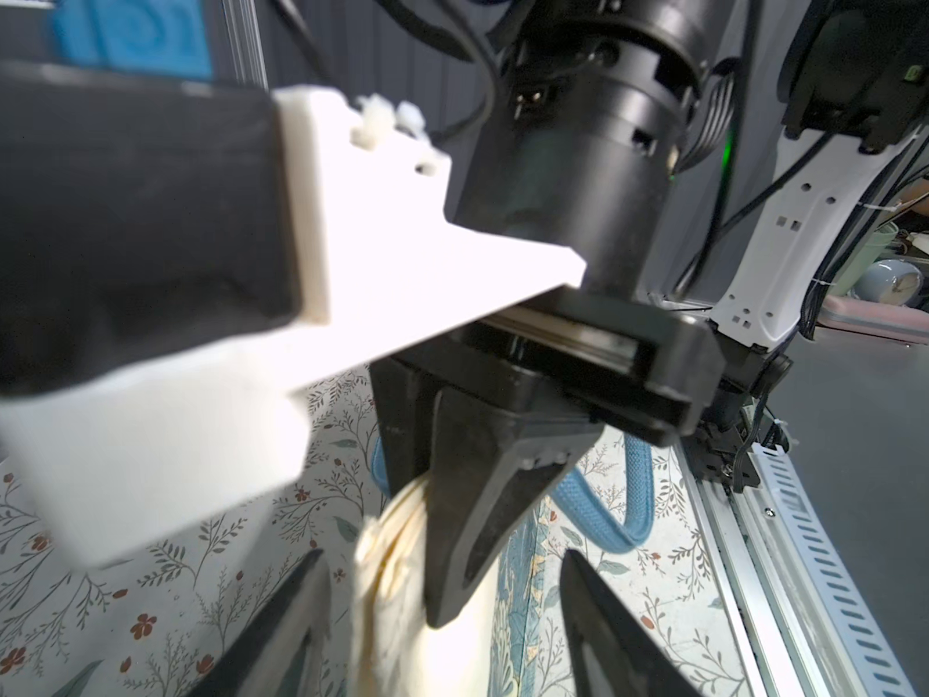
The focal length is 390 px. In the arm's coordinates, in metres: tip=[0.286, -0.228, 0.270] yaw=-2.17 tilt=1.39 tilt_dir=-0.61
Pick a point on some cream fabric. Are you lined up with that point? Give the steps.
Cream fabric: at (398, 603)
Going straight down, the gripper lands at: (441, 573)
Offset right in the picture ≈ -0.010 m
Offset up in the picture ≈ -0.005 m
Picture right, in the arm's axes = (cos(yaw), sin(yaw)) = (cos(-2.17), sin(-2.17)) = (-0.564, -0.826)
Picture up, in the arm's axes = (-sin(yaw), cos(yaw)) = (0.826, -0.564)
Move = offset right × picture right + offset up × picture up = -0.010 × (-0.564, -0.826) + (-0.005) × (0.826, -0.564) = (0.002, 0.011) m
New position = tip + move = (0.286, -0.228) + (0.002, 0.011) = (0.288, -0.217) m
Distance to move = √(0.002² + 0.011²) = 0.011 m
Lined up (within 0.02 m)? 0.011 < 0.02, so yes
